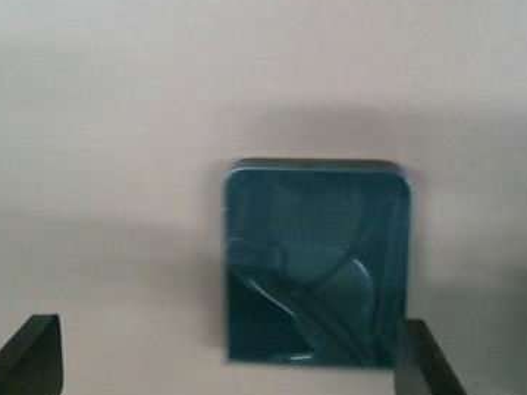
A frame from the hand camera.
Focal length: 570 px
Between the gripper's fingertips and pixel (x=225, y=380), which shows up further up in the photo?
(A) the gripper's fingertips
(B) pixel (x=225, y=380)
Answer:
(A) the gripper's fingertips
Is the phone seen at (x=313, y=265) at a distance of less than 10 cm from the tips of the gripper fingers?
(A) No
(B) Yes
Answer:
(B) Yes
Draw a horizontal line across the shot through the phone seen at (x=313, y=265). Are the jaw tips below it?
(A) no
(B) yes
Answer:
(B) yes
